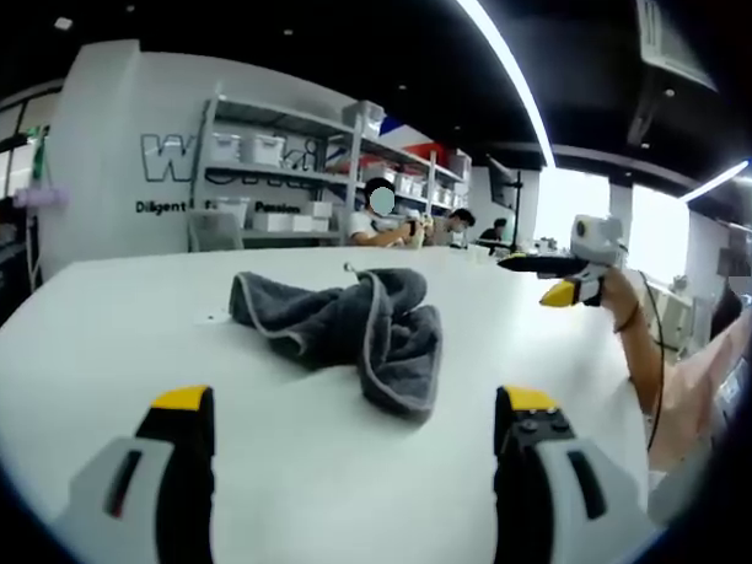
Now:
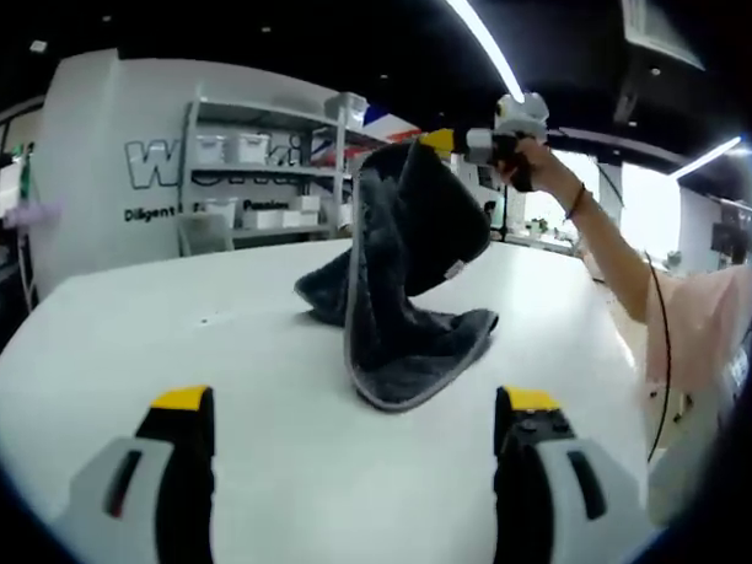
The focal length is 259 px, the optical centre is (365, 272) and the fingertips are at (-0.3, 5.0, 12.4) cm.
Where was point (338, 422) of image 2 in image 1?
[337, 426]
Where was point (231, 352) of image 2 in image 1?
[233, 352]
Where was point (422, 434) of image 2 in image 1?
[420, 440]
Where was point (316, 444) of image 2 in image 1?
[315, 448]
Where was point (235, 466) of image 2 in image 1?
[233, 466]
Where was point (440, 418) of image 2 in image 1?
[439, 425]
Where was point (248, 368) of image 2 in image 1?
[250, 369]
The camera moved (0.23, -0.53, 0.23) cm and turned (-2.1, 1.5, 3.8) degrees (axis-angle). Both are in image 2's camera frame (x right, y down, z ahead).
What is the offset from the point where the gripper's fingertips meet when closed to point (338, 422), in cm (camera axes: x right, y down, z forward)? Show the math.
Same point in image 1: (337, 426)
Lens distortion: too large to triangulate
Depth by eye ≈ 19.8 cm
Right of the camera ≈ -2.3 cm
Down from the camera ≈ 13.1 cm
Offset = (right, down, depth) - fingertips = (-2.3, 13.1, 19.8) - (-0.3, 5.0, 12.4) = (-2.0, 8.1, 7.4) cm
Between the fingers? no
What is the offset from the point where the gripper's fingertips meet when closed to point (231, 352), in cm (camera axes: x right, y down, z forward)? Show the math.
Same point in image 1: (233, 352)
Lens distortion: too large to triangulate
Depth by eye ≈ 28.4 cm
Right of the camera ≈ -16.9 cm
Down from the camera ≈ 10.1 cm
Offset = (right, down, depth) - fingertips = (-16.9, 10.1, 28.4) - (-0.3, 5.0, 12.4) = (-16.6, 5.1, 16.0) cm
Between the fingers? no
